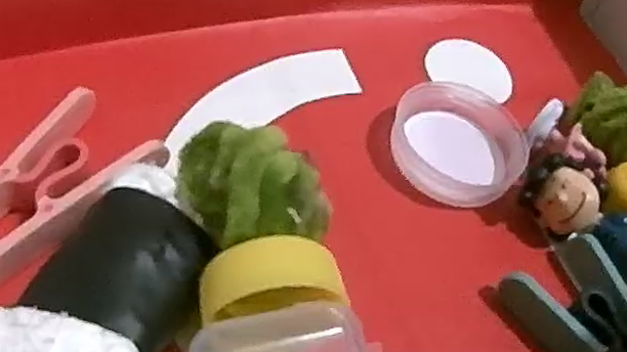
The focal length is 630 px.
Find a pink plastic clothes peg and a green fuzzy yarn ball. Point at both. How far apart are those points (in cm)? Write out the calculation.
Pink plastic clothes peg: at (18, 201), depth: about 14.2 cm
Green fuzzy yarn ball: at (254, 180), depth: about 12.6 cm
Offset in the image plane: about 5.8 cm
Depth offset = 14.2 - 12.6 = 1.6 cm
Total distance = sqrt(offset in the image plane^2 + depth offset^2) = sqrt(5.8^2 + 1.6^2) = 6.0 cm
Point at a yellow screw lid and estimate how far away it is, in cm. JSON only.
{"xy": [268, 275], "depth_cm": 11.7}
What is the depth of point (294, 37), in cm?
20.2
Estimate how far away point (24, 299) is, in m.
0.118
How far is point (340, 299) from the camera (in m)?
0.122
